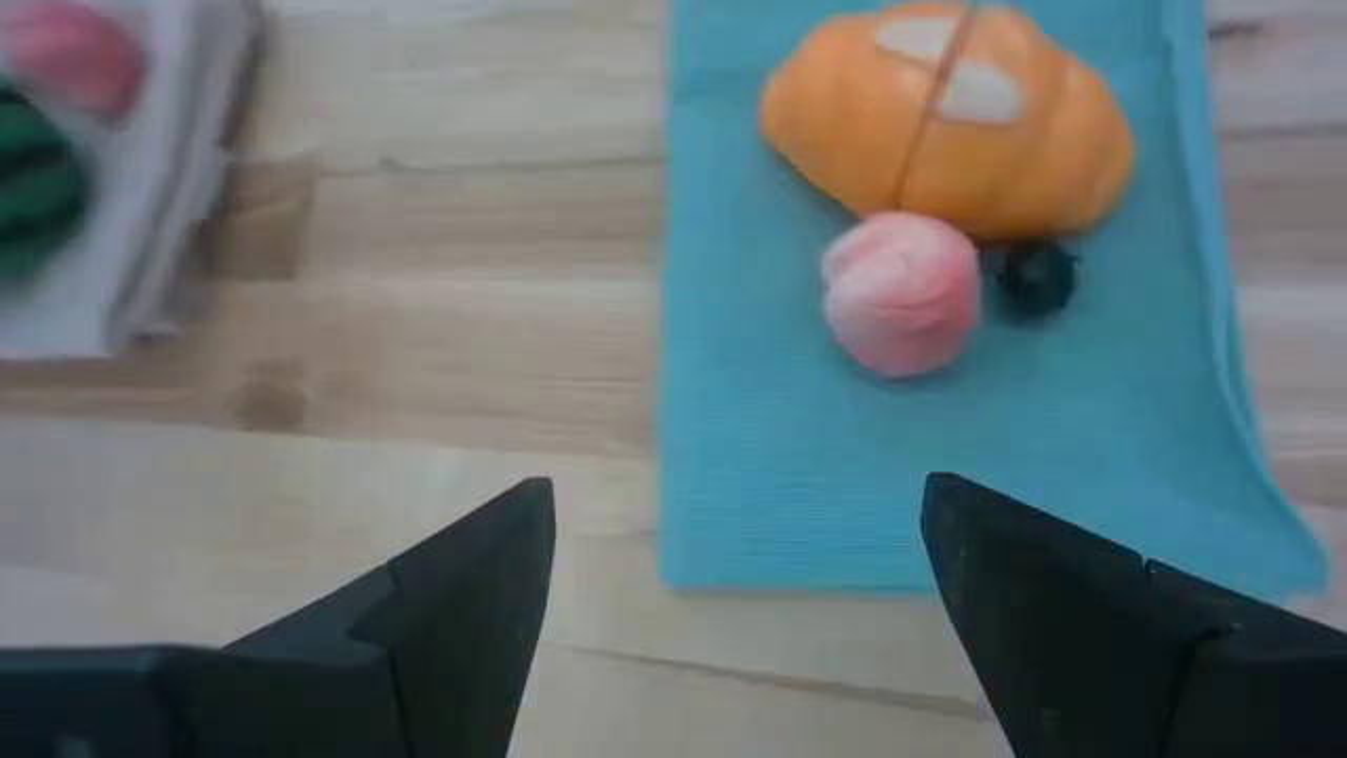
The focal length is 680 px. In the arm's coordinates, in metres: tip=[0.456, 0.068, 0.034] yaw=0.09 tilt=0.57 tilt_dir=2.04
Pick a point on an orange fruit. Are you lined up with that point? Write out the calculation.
Orange fruit: at (950, 116)
Spot straight below the gripper: (761, 499)
Error right in the image ≈ 0.037 m
Error up in the image ≈ 0.066 m
Image right, in the arm's axes = (cos(yaw), sin(yaw)) = (cos(0.09), sin(0.09)) = (0.996, 0.090)
Image up, in the arm's axes = (-sin(yaw), cos(yaw)) = (-0.090, 0.996)
Move = error right × image right + error up × image up = 0.037 × (0.996, 0.090) + 0.066 × (-0.090, 0.996) = (0.031, 0.069) m
New position = tip + move = (0.456, 0.068) + (0.031, 0.069) = (0.487, 0.137) m
Length of the move = √(0.031² + 0.069²) = 0.076 m
Lined up (within 0.02 m)? 0.076 ≥ 0.02, so no
